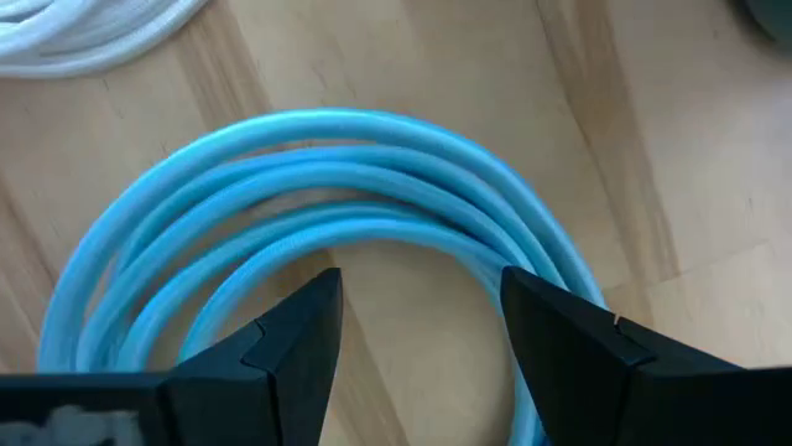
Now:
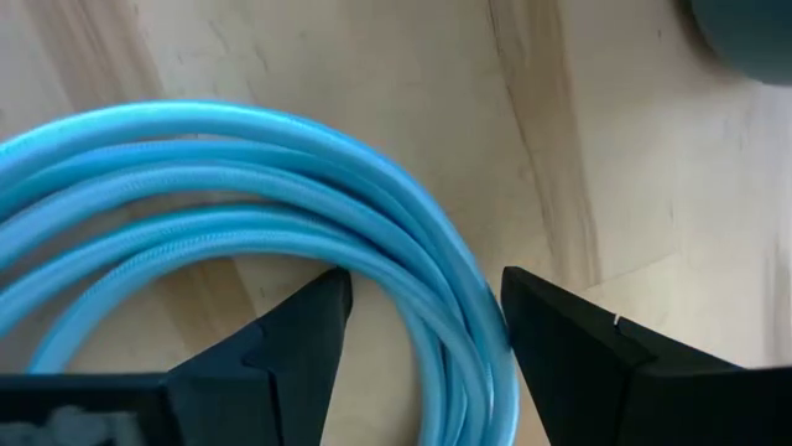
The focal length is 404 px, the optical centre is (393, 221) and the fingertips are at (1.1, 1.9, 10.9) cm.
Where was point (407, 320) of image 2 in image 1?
[496, 305]
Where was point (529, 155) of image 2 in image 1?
[593, 157]
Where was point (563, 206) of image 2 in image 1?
[628, 202]
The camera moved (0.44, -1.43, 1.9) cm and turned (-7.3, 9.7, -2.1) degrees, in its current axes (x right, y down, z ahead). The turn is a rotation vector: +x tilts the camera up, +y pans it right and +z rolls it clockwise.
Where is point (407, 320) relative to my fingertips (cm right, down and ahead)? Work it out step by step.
In image 1: (496, 305)
Lens distortion: small
With the camera's turn undone = (496, 305) rotated by (7.3, -9.7, 2.1) degrees = (422, 253)
Disparity in y = 253 - 320 = -67 px
Pixels from centre = 253 - 221 = 32 px
Depth = (focal length * move down - pixels from centre * move ahead) / disparity = (404 * (-1.43) - 32 * 1.9) / (-67) = (-577.72 - 60.8) / (-67) = -638.52 / (-67) = 9.5 cm
Right of the camera = (x - centre x) * depth / focal length = (407 - 393) * 9.5 / 404 = 0.3 cm
Down from the camera = (y - centre y) * depth / focal length = (320 - 221) * 9.5 / 404 = 2.3 cm
From the fingertips = (right, down, depth) - fingertips = (0.3, 2.3, 9.5) - (1.1, 1.9, 10.9) = (-0.8, 0.4, -1.4) cm
Would the fingertips close on that exact spot? yes
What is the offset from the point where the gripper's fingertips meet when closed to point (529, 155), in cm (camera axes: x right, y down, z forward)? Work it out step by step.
In image 1: (593, 157)
Lens distortion: small
With the camera's turn undone = (593, 157) rotated by (7.3, -9.7, 2.1) degrees = (521, 115)
Disparity in y = 115 - 155 = -40 px
Pixels from centre = 115 - 221 = -106 px
Depth = (focal length * move down - pixels from centre * move ahead) / disparity = (404 * (-1.43) - (-106) * 1.9) / (-40) = (-577.72 - (-201.4)) / (-40) = -376.32 / (-40) = 9.4 cm
Right of the camera = (x - centre x) * depth / focal length = (529 - 393) * 9.4 / 404 = 3.2 cm
Down from the camera = (y - centre y) * depth / focal length = (155 - 221) * 9.4 / 404 = -1.5 cm
From the fingertips = (right, down, depth) - fingertips = (3.2, -1.5, 9.4) - (1.1, 1.9, 10.9) = (2.1, -3.4, -1.5) cm
Would the fingertips close on that exact spot? no
